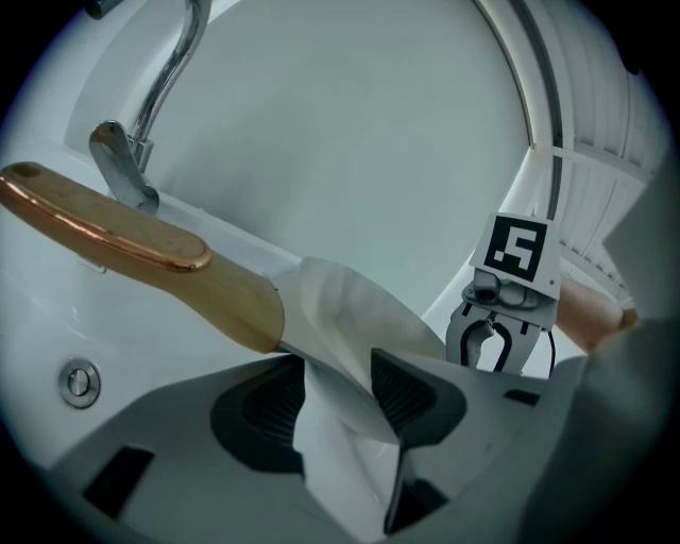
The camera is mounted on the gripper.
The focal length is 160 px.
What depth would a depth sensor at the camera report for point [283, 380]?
~6.3 cm
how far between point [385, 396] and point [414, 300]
~84.0 cm
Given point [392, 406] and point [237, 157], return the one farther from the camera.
point [237, 157]
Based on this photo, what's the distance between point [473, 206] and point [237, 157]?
~97.8 cm
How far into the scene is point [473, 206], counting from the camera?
~64.5 cm
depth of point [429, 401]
~4.3 cm
